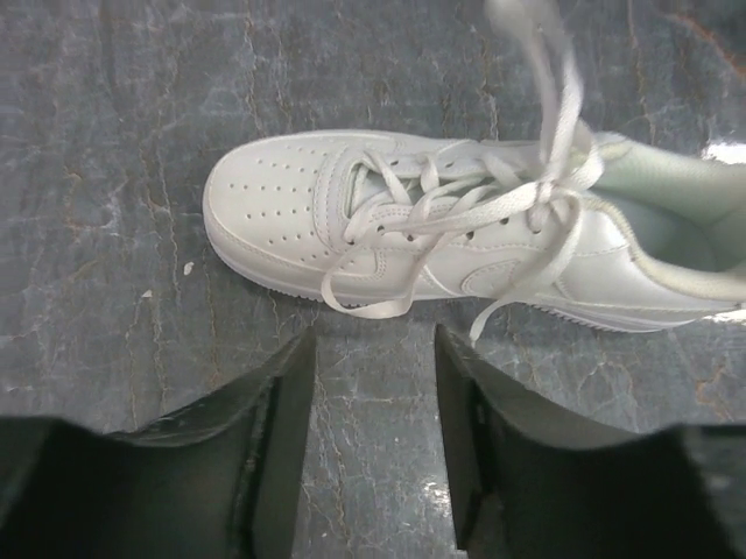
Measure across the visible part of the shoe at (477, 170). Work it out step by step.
Actual size: about 22.6 cm
Edges: (207, 185), (695, 159)
Size in the image = sqrt((695 - 207)^2 + (185 - 159)^2) = 489 px
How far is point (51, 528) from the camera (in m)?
0.036
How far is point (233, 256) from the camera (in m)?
0.233
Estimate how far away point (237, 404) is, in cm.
8.5
